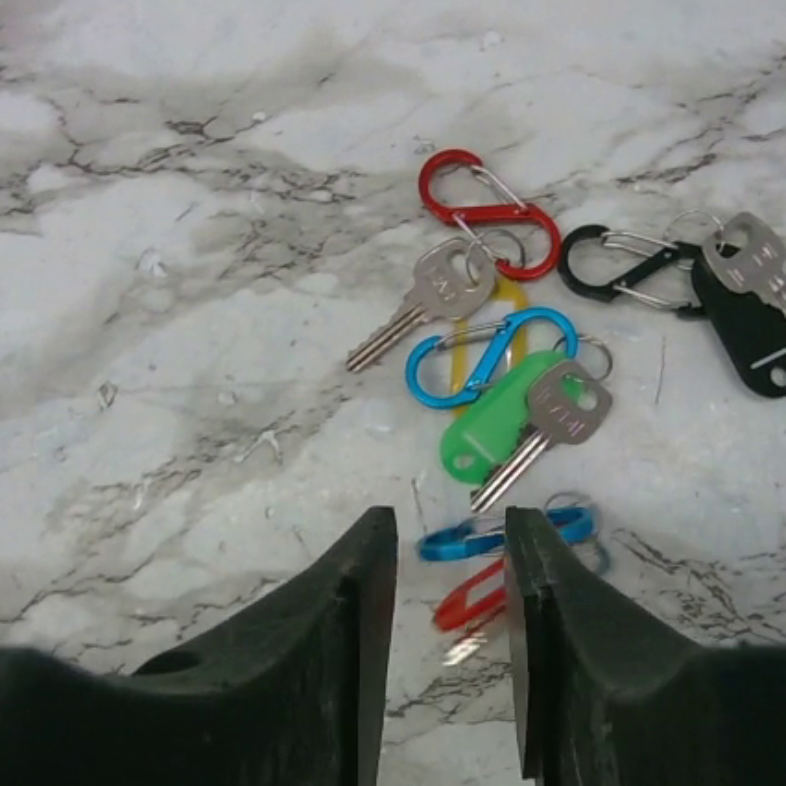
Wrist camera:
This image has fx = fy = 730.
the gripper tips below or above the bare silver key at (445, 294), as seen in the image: Below
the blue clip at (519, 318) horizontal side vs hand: Right
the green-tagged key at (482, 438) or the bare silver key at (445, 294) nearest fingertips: The green-tagged key
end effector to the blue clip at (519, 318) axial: 8 centimetres
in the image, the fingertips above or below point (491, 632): Above
